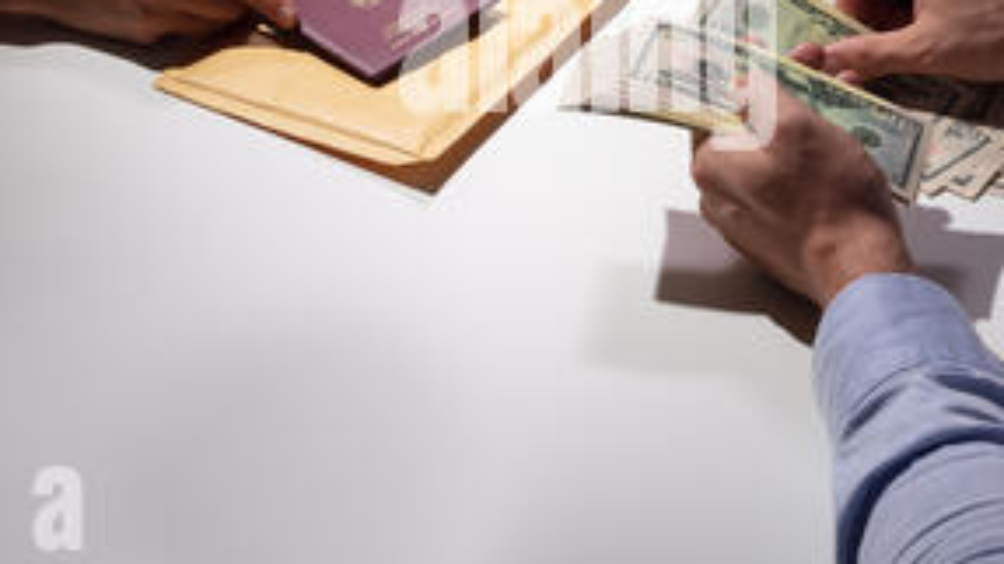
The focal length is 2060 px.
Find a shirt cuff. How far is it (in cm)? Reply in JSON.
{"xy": [890, 341], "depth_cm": 88.8}
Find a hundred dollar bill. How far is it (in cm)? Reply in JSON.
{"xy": [711, 103], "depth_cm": 96.8}
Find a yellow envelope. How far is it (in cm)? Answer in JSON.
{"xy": [432, 78], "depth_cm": 105.1}
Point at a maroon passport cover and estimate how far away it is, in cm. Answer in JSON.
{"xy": [369, 1], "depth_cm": 108.7}
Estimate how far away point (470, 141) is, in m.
1.021
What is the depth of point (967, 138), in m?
1.021
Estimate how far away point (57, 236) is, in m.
0.976
